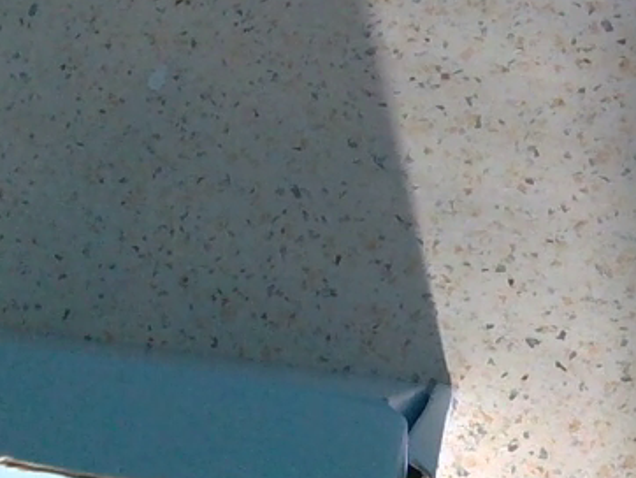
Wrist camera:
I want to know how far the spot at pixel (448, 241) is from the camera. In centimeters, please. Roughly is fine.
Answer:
23 centimeters.
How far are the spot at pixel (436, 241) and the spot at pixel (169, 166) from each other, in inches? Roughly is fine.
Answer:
4 inches.
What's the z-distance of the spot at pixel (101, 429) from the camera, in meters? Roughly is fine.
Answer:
0.09 meters.
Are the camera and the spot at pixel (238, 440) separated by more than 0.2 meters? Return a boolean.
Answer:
False
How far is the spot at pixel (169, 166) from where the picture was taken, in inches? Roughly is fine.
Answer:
10 inches.
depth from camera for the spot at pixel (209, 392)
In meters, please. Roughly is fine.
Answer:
0.09 meters.
